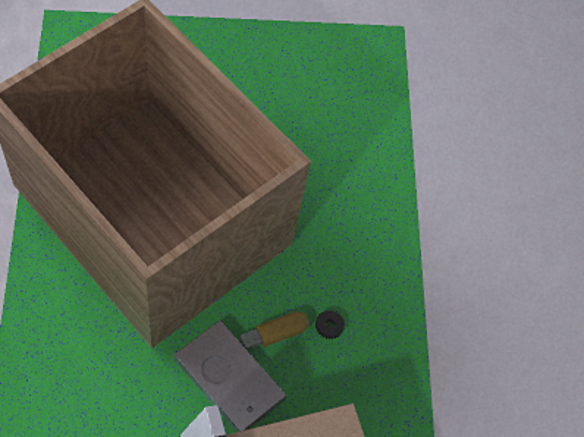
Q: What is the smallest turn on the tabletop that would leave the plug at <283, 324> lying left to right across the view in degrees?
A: 24°
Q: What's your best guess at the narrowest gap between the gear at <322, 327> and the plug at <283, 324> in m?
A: 0.006 metres
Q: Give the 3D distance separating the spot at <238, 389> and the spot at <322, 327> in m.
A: 0.088 metres
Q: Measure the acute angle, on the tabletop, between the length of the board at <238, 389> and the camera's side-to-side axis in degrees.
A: 48°
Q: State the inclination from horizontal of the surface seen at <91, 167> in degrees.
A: 0°
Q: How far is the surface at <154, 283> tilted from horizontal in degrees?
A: 90°
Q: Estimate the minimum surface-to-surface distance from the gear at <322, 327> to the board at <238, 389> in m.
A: 0.058 metres
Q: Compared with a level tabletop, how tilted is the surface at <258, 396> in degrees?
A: 0°
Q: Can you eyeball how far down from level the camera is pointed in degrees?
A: 60°
